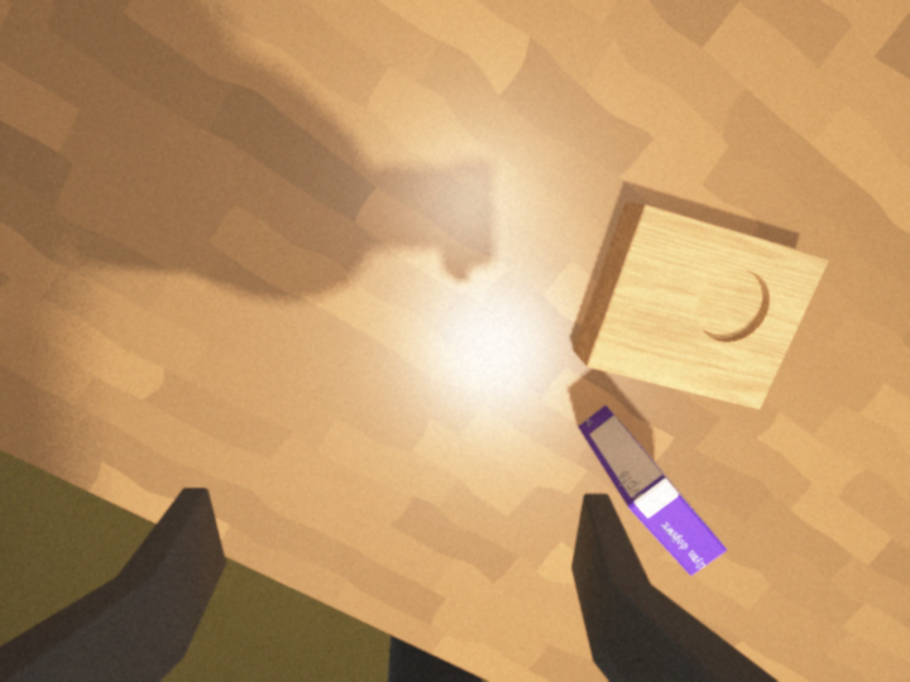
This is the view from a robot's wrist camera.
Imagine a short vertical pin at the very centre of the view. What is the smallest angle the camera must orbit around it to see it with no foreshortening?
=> 73°
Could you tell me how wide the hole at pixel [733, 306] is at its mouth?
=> 29 mm
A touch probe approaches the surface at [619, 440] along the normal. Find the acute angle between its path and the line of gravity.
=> 90°
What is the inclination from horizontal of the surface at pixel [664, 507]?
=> 0°
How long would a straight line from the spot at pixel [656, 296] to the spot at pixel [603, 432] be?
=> 60 mm
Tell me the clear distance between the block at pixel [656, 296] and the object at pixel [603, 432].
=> 20 mm
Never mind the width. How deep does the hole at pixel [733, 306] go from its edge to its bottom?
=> 5 mm
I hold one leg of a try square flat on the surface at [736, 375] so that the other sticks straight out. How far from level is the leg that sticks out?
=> 90°
